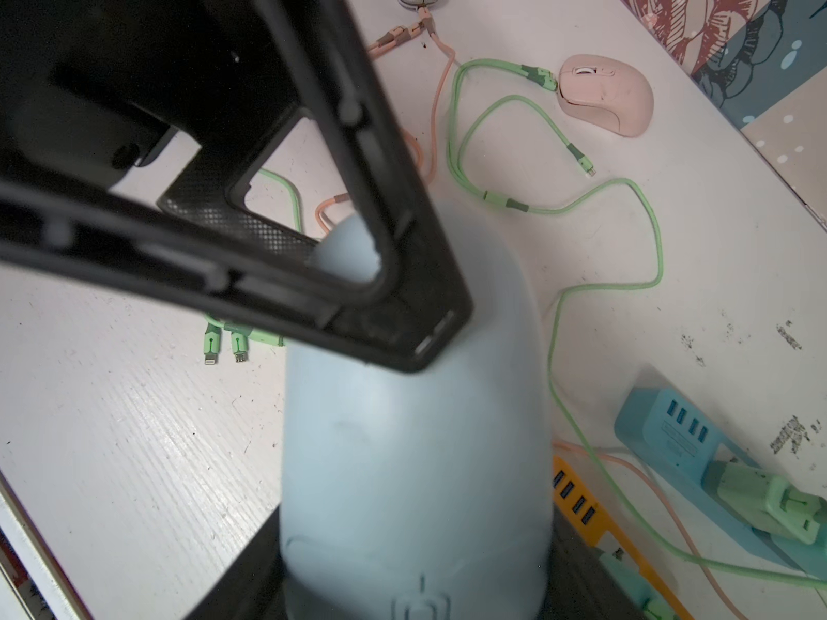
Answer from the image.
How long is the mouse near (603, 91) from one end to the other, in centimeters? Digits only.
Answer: 10.2
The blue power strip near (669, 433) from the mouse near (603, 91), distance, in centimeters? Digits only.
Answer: 29.6
